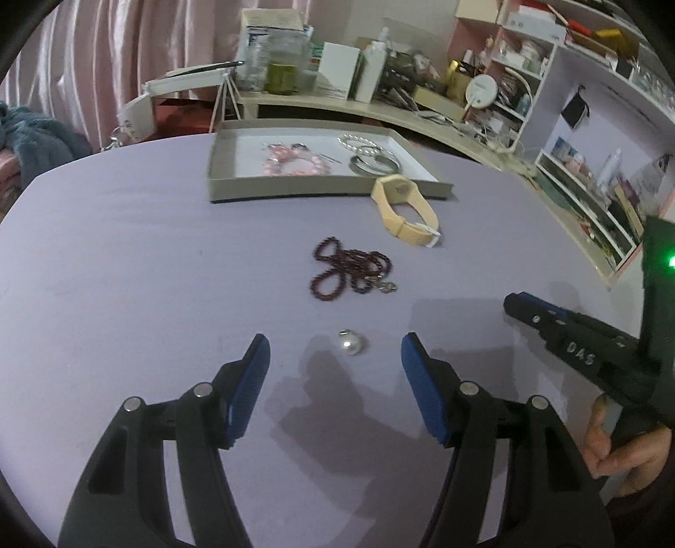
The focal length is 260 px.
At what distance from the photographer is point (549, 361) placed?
0.186 m

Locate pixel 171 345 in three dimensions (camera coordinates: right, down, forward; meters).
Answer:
(-0.106, 0.044, 0.137)

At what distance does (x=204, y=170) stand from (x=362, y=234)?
20.5 centimetres

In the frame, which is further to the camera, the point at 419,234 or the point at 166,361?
the point at 419,234

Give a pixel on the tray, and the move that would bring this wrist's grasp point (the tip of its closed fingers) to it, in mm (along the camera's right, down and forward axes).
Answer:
(236, 185), offset (-94, -120, 91)

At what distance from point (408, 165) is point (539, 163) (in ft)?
2.435

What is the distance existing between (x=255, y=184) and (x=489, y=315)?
0.825ft

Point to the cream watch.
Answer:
(407, 210)

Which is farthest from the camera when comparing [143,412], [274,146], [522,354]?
[274,146]

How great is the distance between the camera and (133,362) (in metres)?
0.122

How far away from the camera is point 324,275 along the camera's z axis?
19.6 centimetres

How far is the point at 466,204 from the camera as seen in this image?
1.111 feet

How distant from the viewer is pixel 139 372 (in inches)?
4.70

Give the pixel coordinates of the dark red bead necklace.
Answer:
[352, 269]

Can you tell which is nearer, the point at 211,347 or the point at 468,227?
the point at 211,347

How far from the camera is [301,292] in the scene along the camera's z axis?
7.28 inches

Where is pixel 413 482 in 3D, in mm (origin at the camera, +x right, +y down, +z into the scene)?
(45, 122, 112)

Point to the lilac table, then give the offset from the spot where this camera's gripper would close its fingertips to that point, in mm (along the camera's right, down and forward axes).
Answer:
[126, 261], offset (-177, -46, 35)

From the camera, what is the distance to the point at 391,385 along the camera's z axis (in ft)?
0.501

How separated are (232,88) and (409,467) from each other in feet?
2.435

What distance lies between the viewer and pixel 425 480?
113mm
